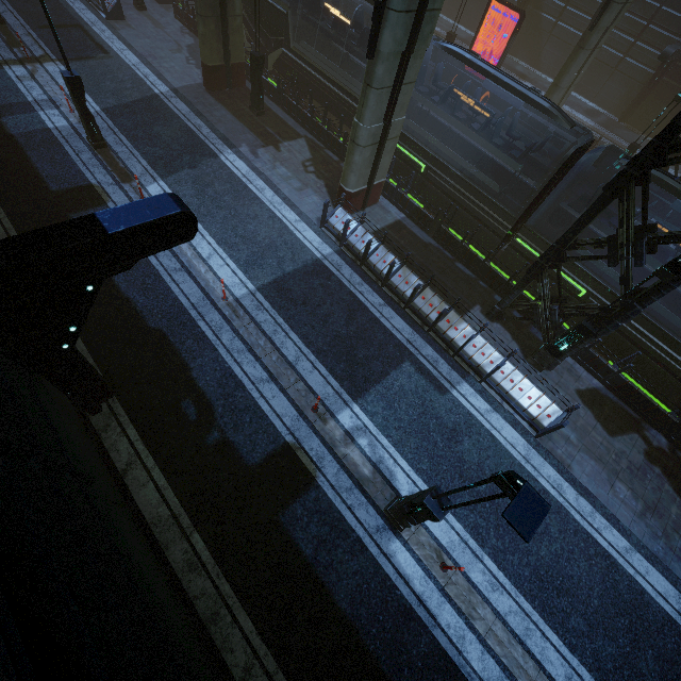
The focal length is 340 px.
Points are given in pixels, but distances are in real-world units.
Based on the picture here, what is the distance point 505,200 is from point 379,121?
699cm

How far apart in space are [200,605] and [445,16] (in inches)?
1825

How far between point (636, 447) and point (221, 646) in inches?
519

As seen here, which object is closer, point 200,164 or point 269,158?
point 200,164

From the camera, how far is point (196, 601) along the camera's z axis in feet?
23.3

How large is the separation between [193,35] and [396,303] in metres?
21.6

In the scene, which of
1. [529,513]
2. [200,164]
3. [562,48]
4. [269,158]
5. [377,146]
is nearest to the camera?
[529,513]

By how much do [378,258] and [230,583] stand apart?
1069cm

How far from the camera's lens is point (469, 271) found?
1415cm

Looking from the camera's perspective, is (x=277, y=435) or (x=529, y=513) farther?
(x=277, y=435)

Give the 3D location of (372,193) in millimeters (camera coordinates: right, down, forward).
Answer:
(1374, -6239, 14414)

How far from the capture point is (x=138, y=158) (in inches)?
546

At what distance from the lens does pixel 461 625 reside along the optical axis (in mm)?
7797

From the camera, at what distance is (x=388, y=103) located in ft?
37.4

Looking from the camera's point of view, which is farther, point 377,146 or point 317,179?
point 317,179

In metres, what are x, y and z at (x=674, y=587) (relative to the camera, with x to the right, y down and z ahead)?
(8.93, 6.62, 9.12)

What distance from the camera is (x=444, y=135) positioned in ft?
51.3

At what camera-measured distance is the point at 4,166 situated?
12.2 m

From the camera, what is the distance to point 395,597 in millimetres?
7809

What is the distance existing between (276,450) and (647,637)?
10264mm

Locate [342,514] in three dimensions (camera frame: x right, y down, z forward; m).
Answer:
(0.04, 4.34, 8.49)

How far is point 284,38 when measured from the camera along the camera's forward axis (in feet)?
56.8

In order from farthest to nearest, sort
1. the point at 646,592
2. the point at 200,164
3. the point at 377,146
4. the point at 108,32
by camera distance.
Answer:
the point at 108,32, the point at 200,164, the point at 377,146, the point at 646,592
